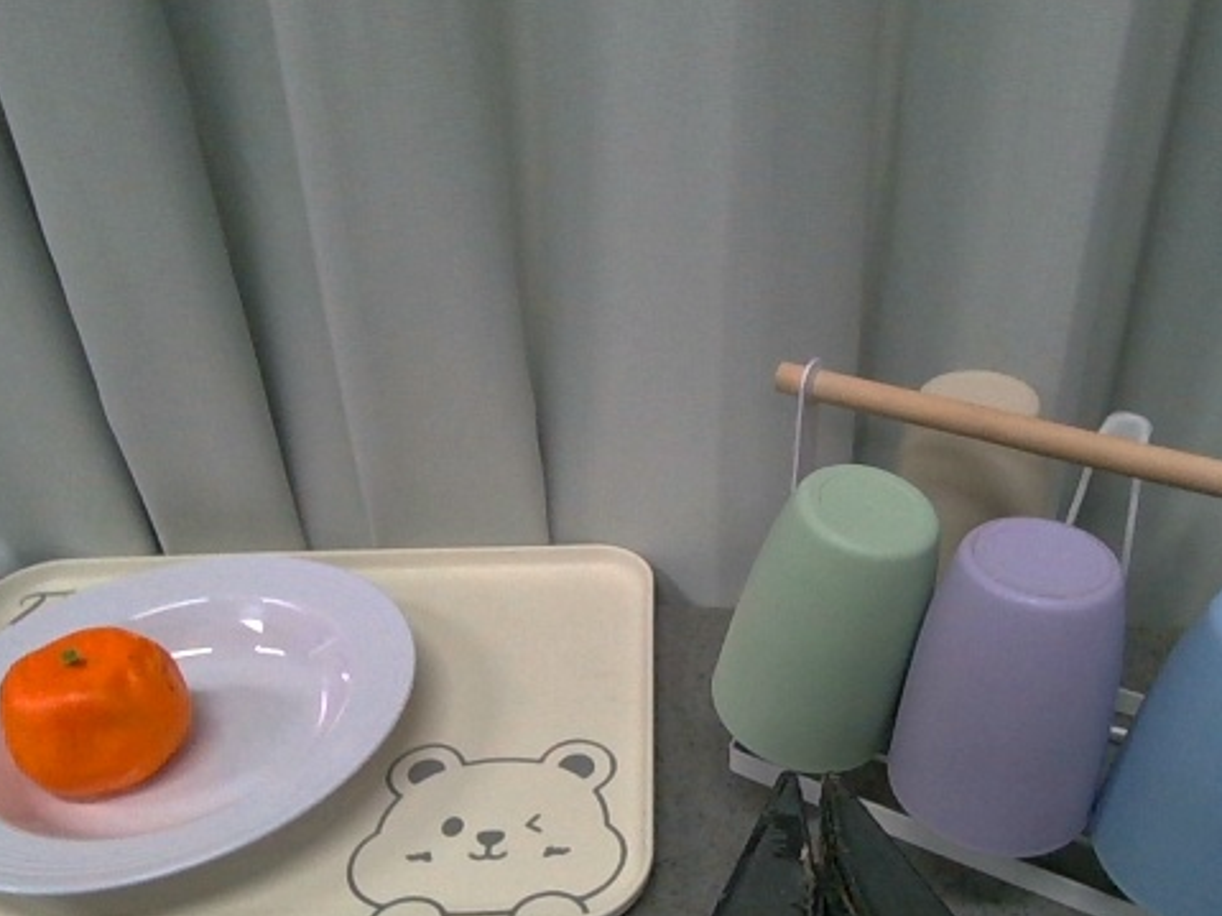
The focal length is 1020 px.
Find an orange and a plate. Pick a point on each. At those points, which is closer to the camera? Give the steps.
Orange: at (95, 708), depth ~ 43.0 cm
Plate: at (294, 715), depth ~ 49.9 cm
Comparison: 43.0 < 49.9
Answer: orange
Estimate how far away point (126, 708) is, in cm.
43.8
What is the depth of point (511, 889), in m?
0.419
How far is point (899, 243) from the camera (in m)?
0.508
